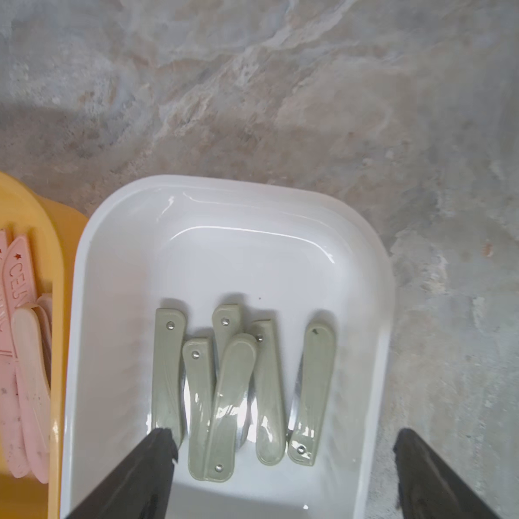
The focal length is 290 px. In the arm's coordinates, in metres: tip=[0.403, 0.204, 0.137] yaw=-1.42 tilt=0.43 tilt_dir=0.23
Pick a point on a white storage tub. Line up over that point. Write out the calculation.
White storage tub: pixel (190, 244)
Spot straight below the gripper: (289, 340)
Offset right in the image: about -0.073 m
Offset up in the image: about 0.066 m
Image right, in the arm's axes = (cos(yaw), sin(yaw)) = (cos(-1.42), sin(-1.42)) = (0.150, -0.989)
Image up, in the arm's axes = (-sin(yaw), cos(yaw)) = (0.989, 0.150)
Move = offset right * image right + offset up * image up = -0.073 * (0.150, -0.989) + 0.066 * (0.989, 0.150) = (0.054, 0.082) m
Target = tip + move = (0.403, 0.204) + (0.054, 0.082) = (0.457, 0.286) m
Distance to move = sqrt(0.054^2 + 0.082^2) = 0.098 m
Lined up before the move (within 0.02 m)? 0.098 >= 0.02, so no
